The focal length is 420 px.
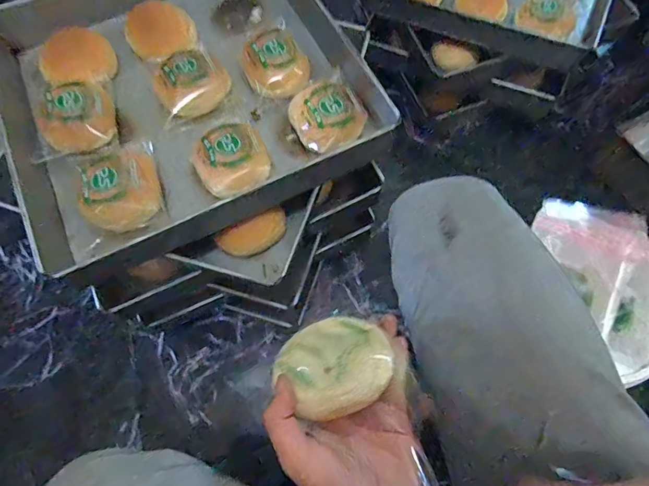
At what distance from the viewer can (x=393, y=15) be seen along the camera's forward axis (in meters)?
0.805

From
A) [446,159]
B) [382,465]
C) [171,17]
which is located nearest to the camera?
[382,465]

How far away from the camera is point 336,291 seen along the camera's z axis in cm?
77.7

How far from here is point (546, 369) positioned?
0.380 m

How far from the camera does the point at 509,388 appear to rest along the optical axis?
1.266ft

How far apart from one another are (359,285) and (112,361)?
0.470m

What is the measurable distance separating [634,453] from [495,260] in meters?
0.191

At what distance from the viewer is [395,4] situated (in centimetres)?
79.0

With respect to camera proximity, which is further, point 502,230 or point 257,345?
point 257,345

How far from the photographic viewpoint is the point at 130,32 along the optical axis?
577mm

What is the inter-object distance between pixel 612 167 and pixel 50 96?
93.3 cm

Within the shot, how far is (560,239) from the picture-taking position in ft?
2.054

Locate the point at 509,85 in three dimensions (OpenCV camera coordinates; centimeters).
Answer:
(36.1, -30.8, 81.1)

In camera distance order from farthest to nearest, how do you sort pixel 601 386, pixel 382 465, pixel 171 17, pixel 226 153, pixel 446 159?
pixel 446 159 > pixel 171 17 > pixel 226 153 > pixel 601 386 > pixel 382 465

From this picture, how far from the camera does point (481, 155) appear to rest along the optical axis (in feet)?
3.003

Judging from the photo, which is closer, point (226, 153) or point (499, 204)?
point (499, 204)

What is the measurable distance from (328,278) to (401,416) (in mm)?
454

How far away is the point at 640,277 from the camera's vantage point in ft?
1.973

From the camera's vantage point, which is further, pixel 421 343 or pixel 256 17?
pixel 256 17

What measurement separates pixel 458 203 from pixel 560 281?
123 millimetres

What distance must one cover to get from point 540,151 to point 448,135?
18.8 cm

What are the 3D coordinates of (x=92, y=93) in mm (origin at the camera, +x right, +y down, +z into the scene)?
(-293, -189, 524)

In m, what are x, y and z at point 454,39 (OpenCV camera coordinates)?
(0.247, -0.388, 0.791)
